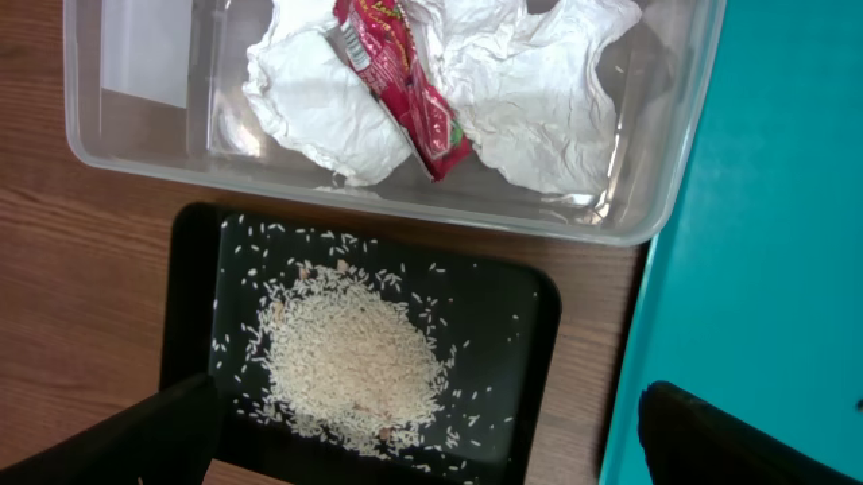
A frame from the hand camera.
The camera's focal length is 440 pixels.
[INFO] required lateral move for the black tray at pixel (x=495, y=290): right
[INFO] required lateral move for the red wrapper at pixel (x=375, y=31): left
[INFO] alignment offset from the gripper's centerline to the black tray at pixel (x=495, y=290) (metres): right by 0.043, down by 0.090
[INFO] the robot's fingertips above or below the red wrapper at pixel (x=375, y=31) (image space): below
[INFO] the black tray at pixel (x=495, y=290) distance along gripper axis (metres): 0.187
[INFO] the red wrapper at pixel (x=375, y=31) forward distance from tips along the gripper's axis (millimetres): 227
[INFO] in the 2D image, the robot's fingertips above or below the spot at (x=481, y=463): above
